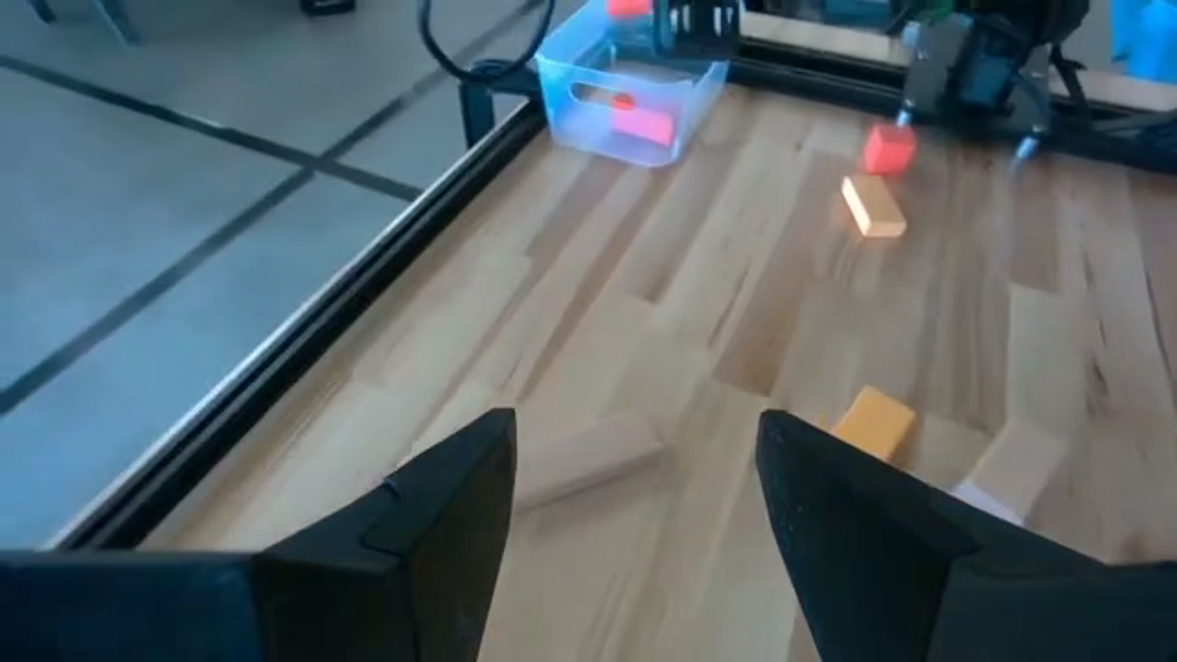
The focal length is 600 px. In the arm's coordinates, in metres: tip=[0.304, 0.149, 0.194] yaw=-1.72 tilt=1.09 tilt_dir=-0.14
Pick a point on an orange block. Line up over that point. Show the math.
Orange block: at (874, 422)
Going straight down, the gripper lands: below the image
Error right in the image: about 0.138 m
Error up in the image: about 0.124 m
Image right, in the arm's axes = (cos(yaw), sin(yaw)) = (cos(-1.72), sin(-1.72)) = (-0.149, -0.989)
Image up, in the arm's axes = (-sin(yaw), cos(yaw)) = (0.989, -0.149)
Move = error right * image right + error up * image up = 0.138 * (-0.149, -0.989) + 0.124 * (0.989, -0.149) = (0.102, -0.155) m
Goal = tip + move = (0.304, 0.149) + (0.102, -0.155) = (0.406, -0.006) m
Length of the move = sqrt(0.102^2 + (-0.155)^2) = 0.186 m
Lined up already (within 0.02 m)? 0.186 >= 0.02, so no
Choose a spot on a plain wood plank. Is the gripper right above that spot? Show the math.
Plain wood plank: at (585, 456)
Going straight down, the gripper lands: below the image
Error right in the image: about -0.019 m
Error up in the image: about 0.113 m
Image right, in the arm's axes = (cos(yaw), sin(yaw)) = (cos(-1.72), sin(-1.72)) = (-0.149, -0.989)
Image up, in the arm's axes = (-sin(yaw), cos(yaw)) = (0.989, -0.149)
Move = error right * image right + error up * image up = -0.019 * (-0.149, -0.989) + 0.113 * (0.989, -0.149) = (0.115, 0.002) m
Goal = tip + move = (0.304, 0.149) + (0.115, 0.002) = (0.419, 0.151) m
Length of the move = sqrt(0.115^2 + 0.002^2) = 0.115 m
Lined up (within 0.02 m)? 0.115 >= 0.02, so no
